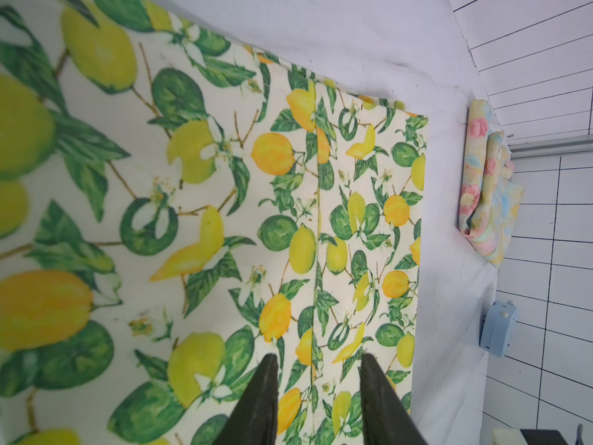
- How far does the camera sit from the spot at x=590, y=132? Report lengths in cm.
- About 49 cm.
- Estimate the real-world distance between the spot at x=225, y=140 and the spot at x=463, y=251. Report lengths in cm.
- Around 39 cm, point to point.
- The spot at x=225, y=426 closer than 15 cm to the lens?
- Yes
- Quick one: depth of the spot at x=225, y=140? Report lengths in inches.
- 5 in or so.
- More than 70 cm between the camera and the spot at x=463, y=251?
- No
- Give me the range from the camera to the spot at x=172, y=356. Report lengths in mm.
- Roughly 113 mm.
